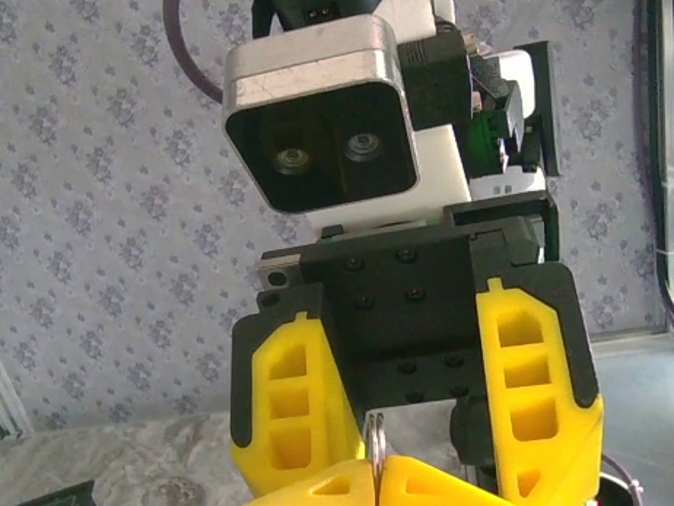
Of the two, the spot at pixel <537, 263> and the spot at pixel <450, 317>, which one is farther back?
the spot at pixel <450, 317>

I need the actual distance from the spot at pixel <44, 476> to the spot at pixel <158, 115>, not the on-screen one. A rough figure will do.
0.49m

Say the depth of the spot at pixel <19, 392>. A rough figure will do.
0.94m

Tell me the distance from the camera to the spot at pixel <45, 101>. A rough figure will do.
0.78m

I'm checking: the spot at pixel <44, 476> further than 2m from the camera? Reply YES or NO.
NO

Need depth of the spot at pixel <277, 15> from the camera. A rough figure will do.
0.21m

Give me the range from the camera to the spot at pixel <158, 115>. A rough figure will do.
0.76m

